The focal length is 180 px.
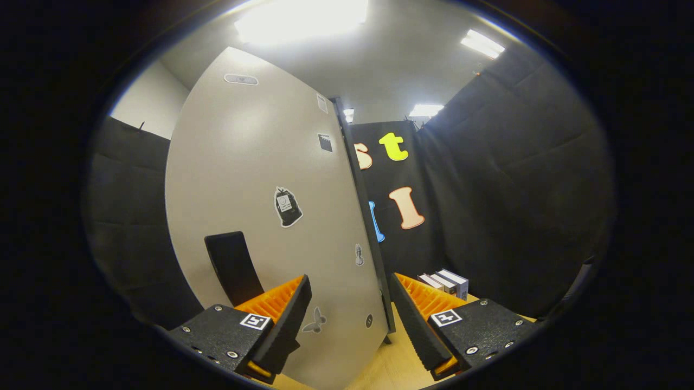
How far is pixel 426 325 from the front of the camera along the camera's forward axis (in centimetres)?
6.6

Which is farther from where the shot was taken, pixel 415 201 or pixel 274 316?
pixel 415 201

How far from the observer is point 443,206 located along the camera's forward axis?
106.7cm

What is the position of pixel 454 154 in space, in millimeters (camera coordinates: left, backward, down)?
(-654, -948, -348)

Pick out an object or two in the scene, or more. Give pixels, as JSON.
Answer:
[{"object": "tabletop", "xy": [390, 352]}]

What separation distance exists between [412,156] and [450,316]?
136.7 centimetres

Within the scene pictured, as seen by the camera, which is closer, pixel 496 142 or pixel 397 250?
pixel 496 142

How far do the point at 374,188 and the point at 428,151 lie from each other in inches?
20.90

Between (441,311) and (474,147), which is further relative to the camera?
(474,147)

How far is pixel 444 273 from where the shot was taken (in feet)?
1.682

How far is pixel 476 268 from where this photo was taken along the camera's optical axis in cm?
78.3

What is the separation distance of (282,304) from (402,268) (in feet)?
3.825

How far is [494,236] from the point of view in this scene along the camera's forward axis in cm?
69.5

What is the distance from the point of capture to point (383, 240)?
1.153 m

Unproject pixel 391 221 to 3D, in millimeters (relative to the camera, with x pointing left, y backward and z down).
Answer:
(-272, -1174, 149)

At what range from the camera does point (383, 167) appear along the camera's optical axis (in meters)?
1.267

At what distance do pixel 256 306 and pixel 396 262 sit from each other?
1162 mm

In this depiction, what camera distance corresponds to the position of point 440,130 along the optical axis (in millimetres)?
1035
